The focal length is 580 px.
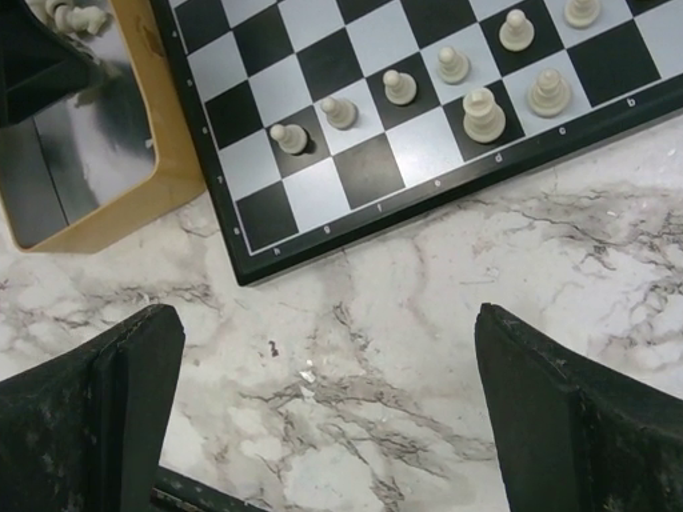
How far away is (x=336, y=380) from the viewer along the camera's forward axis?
324mm

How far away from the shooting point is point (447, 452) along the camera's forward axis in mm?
302

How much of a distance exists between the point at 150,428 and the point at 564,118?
228 millimetres

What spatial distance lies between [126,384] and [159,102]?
24.7 cm

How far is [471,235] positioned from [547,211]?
39 mm

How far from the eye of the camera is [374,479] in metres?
0.32

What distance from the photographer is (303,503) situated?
1.080ft

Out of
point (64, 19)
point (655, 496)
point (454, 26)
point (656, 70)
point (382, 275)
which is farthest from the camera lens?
point (64, 19)

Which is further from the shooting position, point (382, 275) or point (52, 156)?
point (52, 156)

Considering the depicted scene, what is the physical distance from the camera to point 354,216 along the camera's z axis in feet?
1.00

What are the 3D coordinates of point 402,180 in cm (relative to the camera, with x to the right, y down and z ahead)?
(3.1, -3.8, 29.5)

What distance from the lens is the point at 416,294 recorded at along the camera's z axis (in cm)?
30.9

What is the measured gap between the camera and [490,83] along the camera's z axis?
28.1 centimetres

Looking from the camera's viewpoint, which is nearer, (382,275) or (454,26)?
(454,26)

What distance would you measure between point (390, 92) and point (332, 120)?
0.110ft

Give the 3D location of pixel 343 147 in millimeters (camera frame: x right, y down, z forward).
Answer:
(1, -58, 307)

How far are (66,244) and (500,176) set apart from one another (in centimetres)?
25.5

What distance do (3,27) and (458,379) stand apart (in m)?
0.30

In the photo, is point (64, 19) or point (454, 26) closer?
point (454, 26)

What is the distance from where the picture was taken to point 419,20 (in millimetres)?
294

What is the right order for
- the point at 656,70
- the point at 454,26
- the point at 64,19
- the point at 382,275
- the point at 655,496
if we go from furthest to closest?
the point at 64,19, the point at 382,275, the point at 454,26, the point at 656,70, the point at 655,496

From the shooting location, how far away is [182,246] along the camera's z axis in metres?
0.36

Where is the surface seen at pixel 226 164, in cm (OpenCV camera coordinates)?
(-6.6, -5.2, 33.2)
